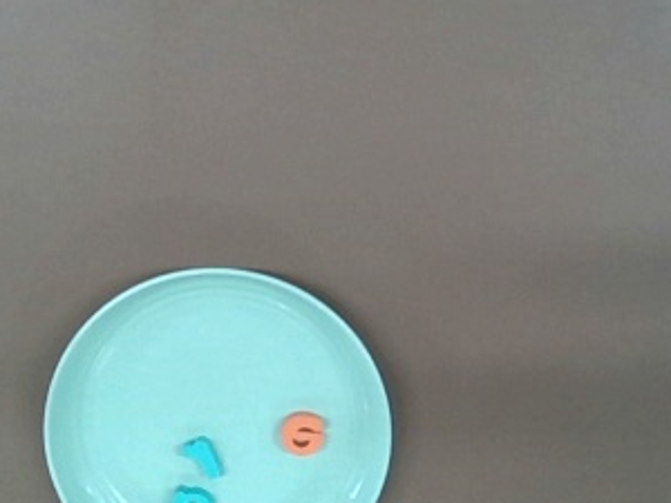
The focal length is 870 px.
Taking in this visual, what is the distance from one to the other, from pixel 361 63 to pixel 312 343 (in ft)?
0.532

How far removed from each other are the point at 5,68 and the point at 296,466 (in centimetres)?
28.5

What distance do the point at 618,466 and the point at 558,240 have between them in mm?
145

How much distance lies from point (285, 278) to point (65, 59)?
0.573 feet

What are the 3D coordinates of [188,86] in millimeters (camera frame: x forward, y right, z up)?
(480, -82, 93)

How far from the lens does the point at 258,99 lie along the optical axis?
48.2 centimetres

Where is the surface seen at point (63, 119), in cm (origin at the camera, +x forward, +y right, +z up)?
(48.2, -15.4, 7.5)

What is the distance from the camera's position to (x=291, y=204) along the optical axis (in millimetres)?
495

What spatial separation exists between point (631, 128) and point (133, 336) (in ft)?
1.011

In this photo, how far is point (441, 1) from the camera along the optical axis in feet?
1.557

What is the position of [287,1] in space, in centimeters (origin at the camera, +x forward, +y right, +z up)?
(47.2, -2.7, 13.8)

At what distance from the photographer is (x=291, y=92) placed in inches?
18.98

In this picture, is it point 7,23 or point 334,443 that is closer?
point 7,23

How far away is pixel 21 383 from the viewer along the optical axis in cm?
51.2

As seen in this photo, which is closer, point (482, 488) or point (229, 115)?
point (229, 115)

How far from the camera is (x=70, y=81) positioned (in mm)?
478

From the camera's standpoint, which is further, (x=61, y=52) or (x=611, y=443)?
(x=611, y=443)

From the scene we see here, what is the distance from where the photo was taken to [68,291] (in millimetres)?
502

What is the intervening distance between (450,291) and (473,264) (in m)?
0.020

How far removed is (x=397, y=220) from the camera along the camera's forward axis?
1.633 ft

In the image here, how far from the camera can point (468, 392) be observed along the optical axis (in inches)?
20.42
